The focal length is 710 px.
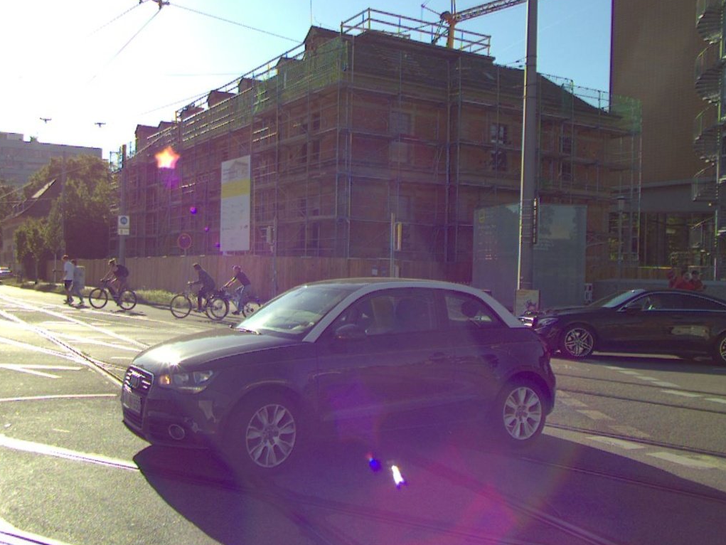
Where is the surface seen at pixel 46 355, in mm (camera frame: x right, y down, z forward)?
(-4938, 1248, 10412)

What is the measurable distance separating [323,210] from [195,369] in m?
30.8

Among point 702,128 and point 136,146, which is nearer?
point 702,128

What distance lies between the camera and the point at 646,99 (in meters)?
53.5

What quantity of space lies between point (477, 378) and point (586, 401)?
120 inches

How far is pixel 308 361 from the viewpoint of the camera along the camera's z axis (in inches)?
208

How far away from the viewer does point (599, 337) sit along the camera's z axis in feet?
47.8

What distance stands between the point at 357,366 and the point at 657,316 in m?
10.7

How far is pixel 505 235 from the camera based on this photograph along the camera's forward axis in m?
29.8

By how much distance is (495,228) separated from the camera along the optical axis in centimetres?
3035

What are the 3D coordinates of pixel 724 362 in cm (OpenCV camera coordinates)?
(656, 160, 1442)

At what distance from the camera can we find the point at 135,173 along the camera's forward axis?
202 feet

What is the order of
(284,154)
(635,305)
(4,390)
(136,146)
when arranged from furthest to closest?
1. (136,146)
2. (284,154)
3. (635,305)
4. (4,390)

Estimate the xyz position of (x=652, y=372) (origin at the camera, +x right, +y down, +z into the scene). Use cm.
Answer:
(436, 148, 1181)

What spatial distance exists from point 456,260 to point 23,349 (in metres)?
24.7

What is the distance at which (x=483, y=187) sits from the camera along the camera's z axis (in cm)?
3872

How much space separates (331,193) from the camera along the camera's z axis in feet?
115

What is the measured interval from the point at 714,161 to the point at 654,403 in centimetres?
4593

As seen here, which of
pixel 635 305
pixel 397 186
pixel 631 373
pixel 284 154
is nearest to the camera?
pixel 631 373

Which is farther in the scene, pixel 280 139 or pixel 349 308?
pixel 280 139

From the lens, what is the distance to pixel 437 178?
121 ft

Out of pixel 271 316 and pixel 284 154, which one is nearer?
pixel 271 316

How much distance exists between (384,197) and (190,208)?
19082 millimetres
